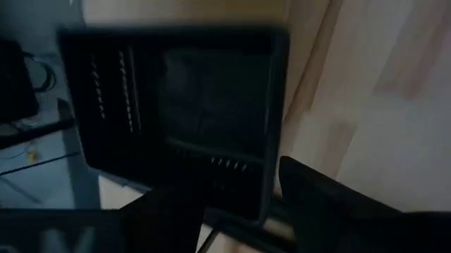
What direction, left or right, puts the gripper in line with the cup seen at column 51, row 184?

Not in frame.

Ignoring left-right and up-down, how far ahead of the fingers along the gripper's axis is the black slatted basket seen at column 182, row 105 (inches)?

5.4 inches.

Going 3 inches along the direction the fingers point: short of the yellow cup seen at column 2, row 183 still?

Yellow cup not found.

